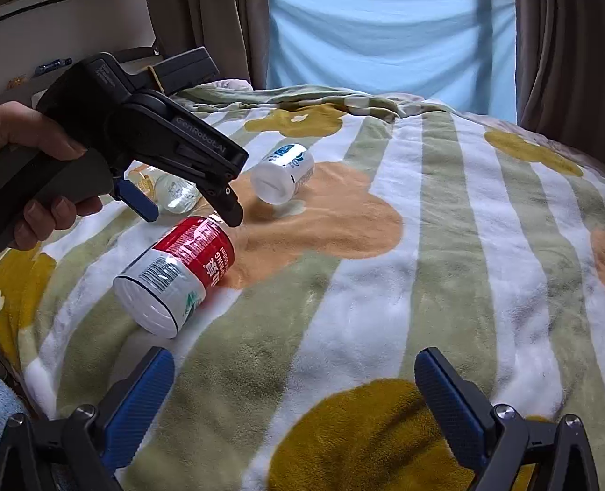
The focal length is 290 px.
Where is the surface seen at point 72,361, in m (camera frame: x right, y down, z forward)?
(-0.215, 0.104, 0.187)

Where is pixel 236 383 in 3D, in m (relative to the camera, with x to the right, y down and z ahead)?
(-0.044, 0.092, 0.172)

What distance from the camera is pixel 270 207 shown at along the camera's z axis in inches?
14.47

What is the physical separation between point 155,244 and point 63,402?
0.573ft

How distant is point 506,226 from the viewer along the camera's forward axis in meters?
0.301

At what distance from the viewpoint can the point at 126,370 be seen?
0.180m

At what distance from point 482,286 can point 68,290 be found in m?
0.442

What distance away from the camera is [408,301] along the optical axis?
0.706 ft

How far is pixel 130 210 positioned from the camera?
0.395 meters

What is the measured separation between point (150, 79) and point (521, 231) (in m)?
0.413

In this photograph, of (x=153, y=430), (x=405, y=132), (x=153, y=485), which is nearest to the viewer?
(x=153, y=485)

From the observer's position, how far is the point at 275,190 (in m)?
0.358

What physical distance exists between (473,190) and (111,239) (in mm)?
527

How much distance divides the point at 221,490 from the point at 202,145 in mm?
207

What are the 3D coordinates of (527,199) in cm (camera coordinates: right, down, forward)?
(35.2, -7.9, 34.4)

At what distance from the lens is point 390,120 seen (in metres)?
0.641

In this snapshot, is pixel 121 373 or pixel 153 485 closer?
pixel 153 485

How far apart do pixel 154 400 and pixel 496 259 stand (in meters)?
0.310

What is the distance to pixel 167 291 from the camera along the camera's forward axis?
0.595 ft

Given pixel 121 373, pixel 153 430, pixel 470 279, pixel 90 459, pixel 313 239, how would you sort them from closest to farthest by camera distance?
pixel 90 459, pixel 153 430, pixel 121 373, pixel 470 279, pixel 313 239

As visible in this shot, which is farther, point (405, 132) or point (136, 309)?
point (405, 132)

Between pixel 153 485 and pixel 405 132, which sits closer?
pixel 153 485

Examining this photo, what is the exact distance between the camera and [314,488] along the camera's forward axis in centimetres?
12.0
